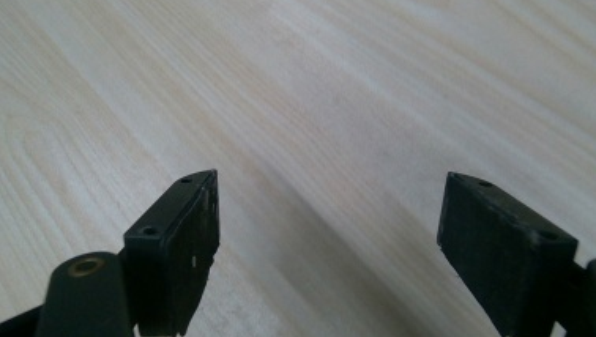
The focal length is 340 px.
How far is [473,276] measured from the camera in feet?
0.264

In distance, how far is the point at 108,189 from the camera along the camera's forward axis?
0.459 feet

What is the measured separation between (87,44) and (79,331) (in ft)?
0.496

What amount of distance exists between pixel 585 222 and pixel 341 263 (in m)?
0.084

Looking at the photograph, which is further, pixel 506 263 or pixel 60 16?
pixel 60 16

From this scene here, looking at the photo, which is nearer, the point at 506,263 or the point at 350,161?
the point at 506,263

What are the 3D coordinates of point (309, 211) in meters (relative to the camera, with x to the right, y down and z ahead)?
(0.004, 0.016, 0.128)

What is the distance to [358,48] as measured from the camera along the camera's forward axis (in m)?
0.140

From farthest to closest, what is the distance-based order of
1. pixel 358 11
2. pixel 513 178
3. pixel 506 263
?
1. pixel 358 11
2. pixel 513 178
3. pixel 506 263

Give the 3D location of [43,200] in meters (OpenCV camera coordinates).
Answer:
(-0.107, 0.014, 0.142)

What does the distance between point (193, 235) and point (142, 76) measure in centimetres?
10.2

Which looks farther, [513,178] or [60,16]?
[60,16]

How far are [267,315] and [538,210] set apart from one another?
10.2 centimetres

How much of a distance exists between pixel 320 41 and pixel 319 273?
0.304 feet

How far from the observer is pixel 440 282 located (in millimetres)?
118

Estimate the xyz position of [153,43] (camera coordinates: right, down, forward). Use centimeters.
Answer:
(-6.5, -5.6, 15.3)

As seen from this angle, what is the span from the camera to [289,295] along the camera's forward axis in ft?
0.402

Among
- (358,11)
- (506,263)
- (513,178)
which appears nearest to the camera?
(506,263)

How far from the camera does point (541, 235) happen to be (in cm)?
6.3

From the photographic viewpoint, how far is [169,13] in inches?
6.11

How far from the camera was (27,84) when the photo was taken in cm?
15.6

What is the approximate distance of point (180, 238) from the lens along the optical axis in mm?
70
